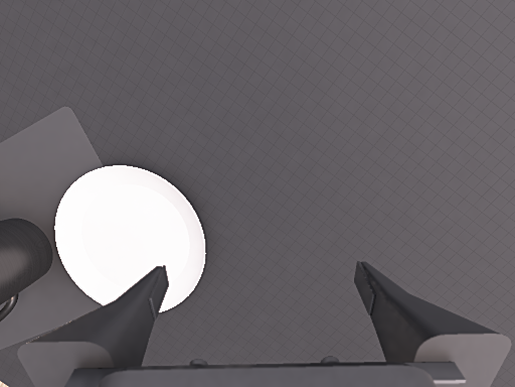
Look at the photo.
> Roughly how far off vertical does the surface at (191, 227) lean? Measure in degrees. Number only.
63
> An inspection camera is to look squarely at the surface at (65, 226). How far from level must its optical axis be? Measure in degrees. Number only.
58
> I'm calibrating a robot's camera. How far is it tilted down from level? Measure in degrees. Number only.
76
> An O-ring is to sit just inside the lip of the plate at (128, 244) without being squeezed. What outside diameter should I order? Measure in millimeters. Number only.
182
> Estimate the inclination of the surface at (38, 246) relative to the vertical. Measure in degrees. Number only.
4
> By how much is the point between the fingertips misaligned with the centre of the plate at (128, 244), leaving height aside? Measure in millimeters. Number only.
186
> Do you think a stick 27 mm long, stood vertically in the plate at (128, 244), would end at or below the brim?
no
